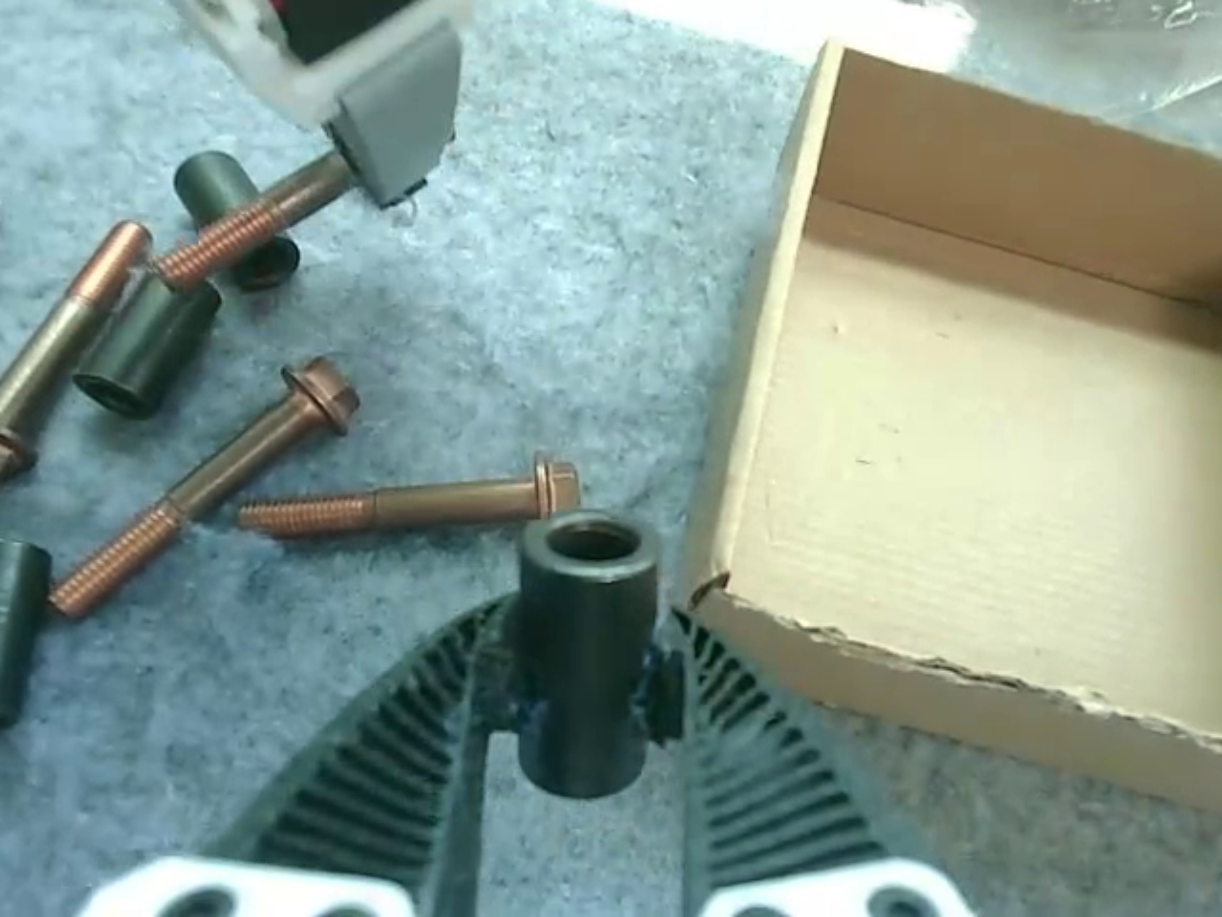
the dark sleeve grip opening: 0.7in.
the dark sleeve long side: 1.5in.
